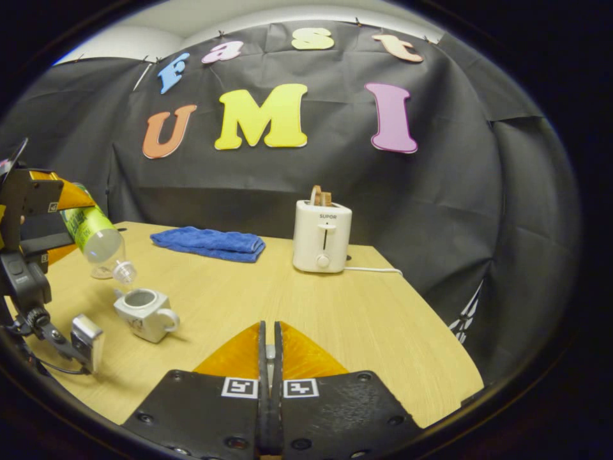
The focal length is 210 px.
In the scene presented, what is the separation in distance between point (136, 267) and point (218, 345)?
339mm

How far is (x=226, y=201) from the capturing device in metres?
0.696

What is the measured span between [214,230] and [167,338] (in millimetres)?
600

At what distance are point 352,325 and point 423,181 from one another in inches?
21.79

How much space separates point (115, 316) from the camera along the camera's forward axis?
0.175 meters

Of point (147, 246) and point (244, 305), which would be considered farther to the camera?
point (147, 246)

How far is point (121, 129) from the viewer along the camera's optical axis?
1.991 feet

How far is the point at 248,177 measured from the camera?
0.670m

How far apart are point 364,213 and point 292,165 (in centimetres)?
29.9

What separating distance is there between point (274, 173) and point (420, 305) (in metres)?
0.604

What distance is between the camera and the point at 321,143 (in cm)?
60.5

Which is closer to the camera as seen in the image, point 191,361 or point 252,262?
point 191,361

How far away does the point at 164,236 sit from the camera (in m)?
0.532

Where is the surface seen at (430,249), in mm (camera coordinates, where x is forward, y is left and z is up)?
(611, -441, -71)

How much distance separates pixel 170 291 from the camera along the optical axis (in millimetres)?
299

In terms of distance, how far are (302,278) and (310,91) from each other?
0.692 metres

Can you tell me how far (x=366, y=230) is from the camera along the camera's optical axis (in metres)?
0.679

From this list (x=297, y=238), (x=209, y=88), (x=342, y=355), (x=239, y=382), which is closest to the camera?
(x=239, y=382)

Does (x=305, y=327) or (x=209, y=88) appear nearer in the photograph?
(x=305, y=327)

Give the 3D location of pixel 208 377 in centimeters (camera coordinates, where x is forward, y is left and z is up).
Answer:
(5.7, 3.8, -7.2)

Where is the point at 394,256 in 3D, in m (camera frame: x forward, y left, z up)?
(0.664, -0.313, -0.102)

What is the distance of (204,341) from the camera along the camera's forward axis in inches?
7.89

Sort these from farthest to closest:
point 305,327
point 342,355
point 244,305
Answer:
point 244,305 > point 305,327 > point 342,355
